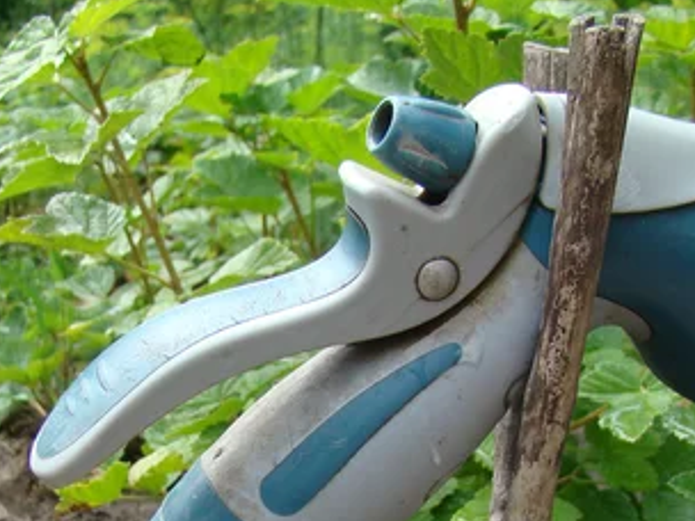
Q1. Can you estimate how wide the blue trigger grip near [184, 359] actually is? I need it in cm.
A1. 1.8 centimeters, roughly.

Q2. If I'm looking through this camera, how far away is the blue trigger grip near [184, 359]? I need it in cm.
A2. 40.9 centimeters from the camera.

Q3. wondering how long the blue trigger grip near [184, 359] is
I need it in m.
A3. About 0.085 meters.

